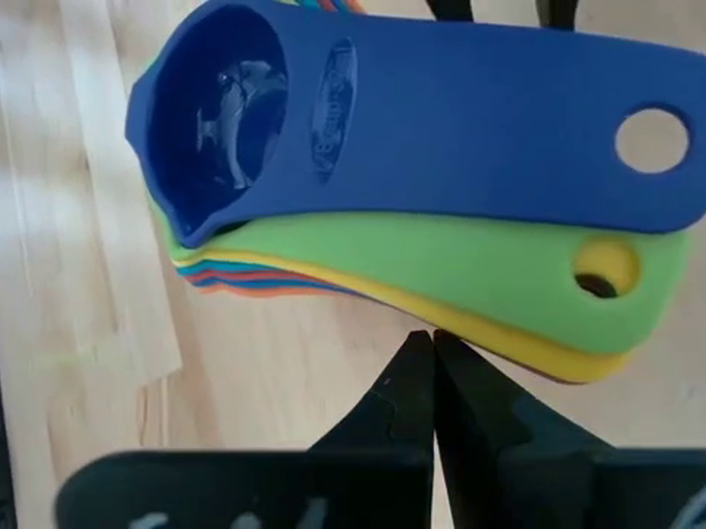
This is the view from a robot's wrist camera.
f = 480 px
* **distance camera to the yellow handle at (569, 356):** 83 mm
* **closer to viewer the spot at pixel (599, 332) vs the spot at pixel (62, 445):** The spot at pixel (599, 332)
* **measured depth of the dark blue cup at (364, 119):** 88 mm
